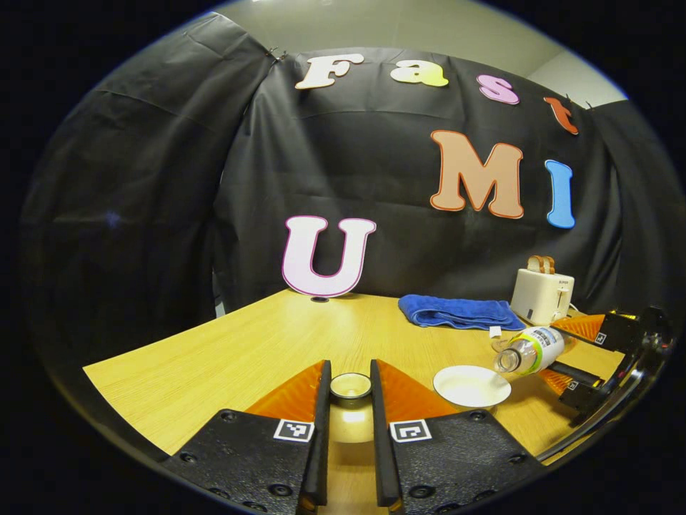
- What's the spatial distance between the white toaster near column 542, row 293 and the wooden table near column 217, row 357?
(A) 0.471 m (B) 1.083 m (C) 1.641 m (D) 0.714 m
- D
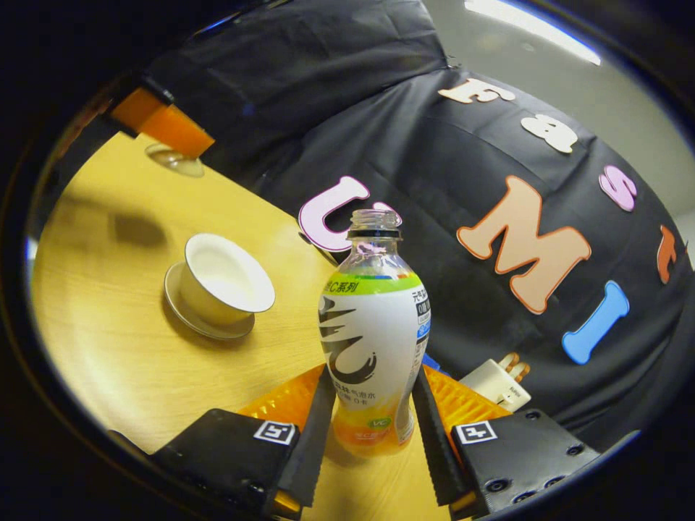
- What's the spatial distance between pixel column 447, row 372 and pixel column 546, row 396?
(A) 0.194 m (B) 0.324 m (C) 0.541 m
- B
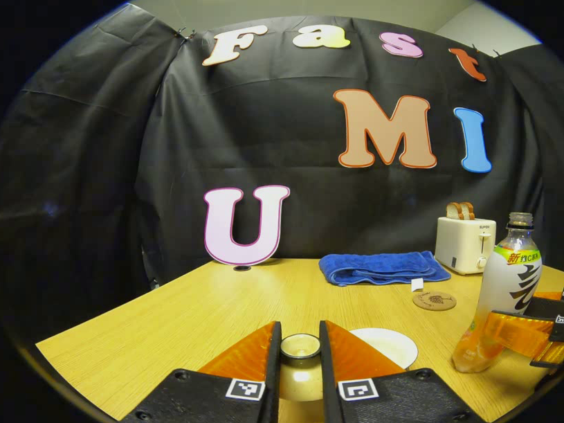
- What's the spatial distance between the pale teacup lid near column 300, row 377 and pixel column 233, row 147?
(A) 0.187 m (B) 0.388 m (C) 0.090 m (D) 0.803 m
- D
